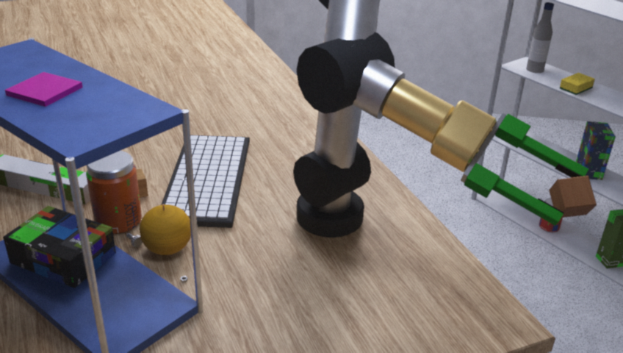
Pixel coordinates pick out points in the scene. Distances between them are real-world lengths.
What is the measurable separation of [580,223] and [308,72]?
1.951m

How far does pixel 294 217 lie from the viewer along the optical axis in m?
1.174

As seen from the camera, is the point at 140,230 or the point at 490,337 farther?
the point at 140,230

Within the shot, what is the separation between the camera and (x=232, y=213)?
45.42 inches

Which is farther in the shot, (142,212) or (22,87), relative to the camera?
(142,212)

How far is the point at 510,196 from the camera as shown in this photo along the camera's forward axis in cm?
80.8

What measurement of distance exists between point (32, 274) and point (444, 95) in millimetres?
2551

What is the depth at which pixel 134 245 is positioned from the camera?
108.2 cm

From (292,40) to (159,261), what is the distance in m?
2.296

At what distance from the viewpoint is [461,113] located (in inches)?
32.67

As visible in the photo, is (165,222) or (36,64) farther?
(165,222)

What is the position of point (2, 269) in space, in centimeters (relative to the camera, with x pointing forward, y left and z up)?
(101.0, 46.4, -14.0)

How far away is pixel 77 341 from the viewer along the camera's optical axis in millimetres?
898

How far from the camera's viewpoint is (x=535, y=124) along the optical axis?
319.0cm

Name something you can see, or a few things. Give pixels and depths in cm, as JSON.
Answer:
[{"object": "jar", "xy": [114, 192], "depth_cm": 107.0}, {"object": "keyboard", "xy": [211, 179], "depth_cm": 124.0}]

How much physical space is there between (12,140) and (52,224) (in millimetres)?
438

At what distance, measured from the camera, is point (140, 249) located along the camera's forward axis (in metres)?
1.085

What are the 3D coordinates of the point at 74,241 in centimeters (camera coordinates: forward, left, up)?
(99.0, 34.9, -9.6)
